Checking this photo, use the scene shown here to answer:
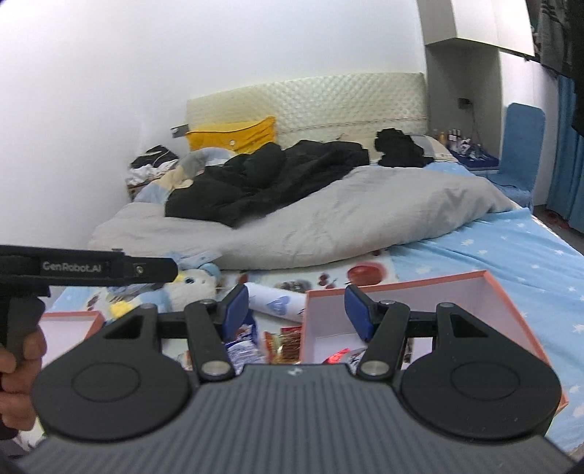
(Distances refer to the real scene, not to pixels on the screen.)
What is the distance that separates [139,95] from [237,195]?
1778 mm

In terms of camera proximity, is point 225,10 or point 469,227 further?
point 225,10

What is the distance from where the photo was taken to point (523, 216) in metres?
0.704

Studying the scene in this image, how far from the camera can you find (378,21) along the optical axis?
152.3 cm

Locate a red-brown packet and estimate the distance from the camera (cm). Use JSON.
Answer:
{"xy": [288, 345], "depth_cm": 46.0}

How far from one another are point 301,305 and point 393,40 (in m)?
2.001

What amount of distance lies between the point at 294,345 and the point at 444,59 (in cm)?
213.0

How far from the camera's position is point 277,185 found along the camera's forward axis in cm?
88.6

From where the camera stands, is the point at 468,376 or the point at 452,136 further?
the point at 452,136

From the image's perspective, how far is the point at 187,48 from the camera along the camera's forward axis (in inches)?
65.25

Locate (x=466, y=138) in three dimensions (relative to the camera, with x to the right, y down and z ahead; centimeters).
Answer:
(136.7, -70.3, 179.7)

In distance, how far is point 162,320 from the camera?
0.081 meters

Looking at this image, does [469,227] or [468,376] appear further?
[469,227]

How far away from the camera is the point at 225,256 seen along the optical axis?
67.5 centimetres

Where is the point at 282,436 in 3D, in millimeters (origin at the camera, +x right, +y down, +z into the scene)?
(-3, 37, 37)

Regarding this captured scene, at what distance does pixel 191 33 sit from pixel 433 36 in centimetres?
179.2

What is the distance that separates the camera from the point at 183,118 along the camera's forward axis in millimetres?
1918

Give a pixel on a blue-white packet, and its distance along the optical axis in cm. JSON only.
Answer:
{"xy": [242, 346], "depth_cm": 42.5}

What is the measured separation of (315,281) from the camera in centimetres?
63.4
